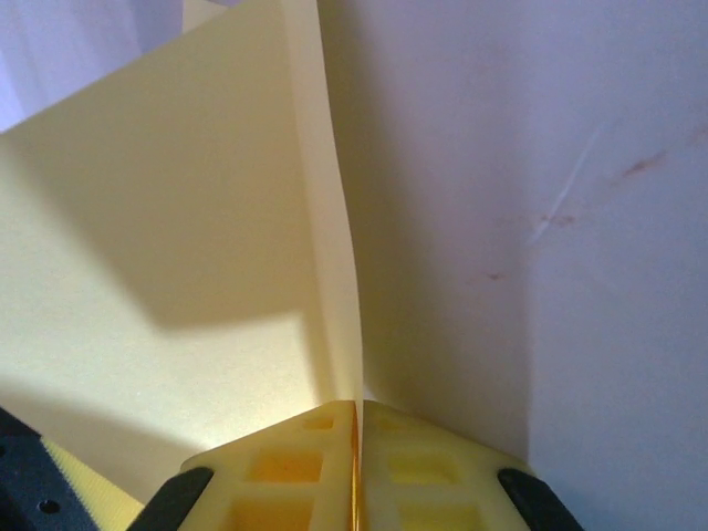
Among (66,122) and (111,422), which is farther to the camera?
(111,422)

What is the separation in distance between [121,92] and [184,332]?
6.0 centimetres

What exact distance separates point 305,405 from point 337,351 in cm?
2.3

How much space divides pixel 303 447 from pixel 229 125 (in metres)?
0.065

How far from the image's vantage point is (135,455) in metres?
0.137

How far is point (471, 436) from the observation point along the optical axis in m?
0.073

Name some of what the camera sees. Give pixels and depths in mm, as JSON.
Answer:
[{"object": "paper plane", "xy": [167, 278], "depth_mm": 110}]

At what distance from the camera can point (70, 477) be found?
137 millimetres

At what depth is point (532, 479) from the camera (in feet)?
0.200

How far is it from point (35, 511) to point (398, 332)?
139 mm

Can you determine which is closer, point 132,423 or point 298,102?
point 298,102

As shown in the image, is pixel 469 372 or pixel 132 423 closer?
pixel 469 372

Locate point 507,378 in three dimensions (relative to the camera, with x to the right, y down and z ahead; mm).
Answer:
(22, 16, 63)

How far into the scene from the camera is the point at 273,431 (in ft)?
0.246

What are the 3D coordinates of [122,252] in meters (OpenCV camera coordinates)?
(-0.060, -0.003, 0.112)

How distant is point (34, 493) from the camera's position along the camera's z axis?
13.5 centimetres

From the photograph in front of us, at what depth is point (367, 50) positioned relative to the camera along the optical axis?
62mm

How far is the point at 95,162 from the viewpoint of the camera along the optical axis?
0.106 meters
